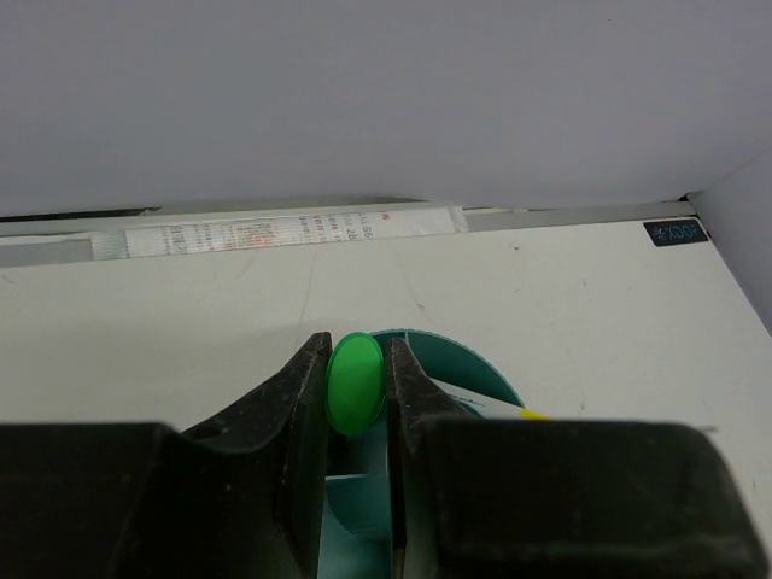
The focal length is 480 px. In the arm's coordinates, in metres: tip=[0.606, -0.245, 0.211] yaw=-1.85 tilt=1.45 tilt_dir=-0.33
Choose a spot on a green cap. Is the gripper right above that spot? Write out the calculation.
Green cap: at (355, 368)
Going straight down, the gripper lands at: (359, 347)
Offset right in the picture ≈ -0.005 m
Offset up in the picture ≈ -0.012 m
Picture right, in the arm's axes = (cos(yaw), sin(yaw)) = (cos(-1.85), sin(-1.85)) = (-0.276, -0.961)
Picture up, in the arm's axes = (-sin(yaw), cos(yaw)) = (0.961, -0.276)
Move = offset right · picture right + offset up · picture up = -0.005 · (-0.276, -0.961) + (-0.012) · (0.961, -0.276) = (-0.010, 0.008) m
Target = tip + move = (0.606, -0.245) + (-0.010, 0.008) = (0.596, -0.237) m
Length of the move = √((-0.010)² + 0.008²) = 0.013 m
Lined up (within 0.02 m)? 0.013 < 0.02, so yes
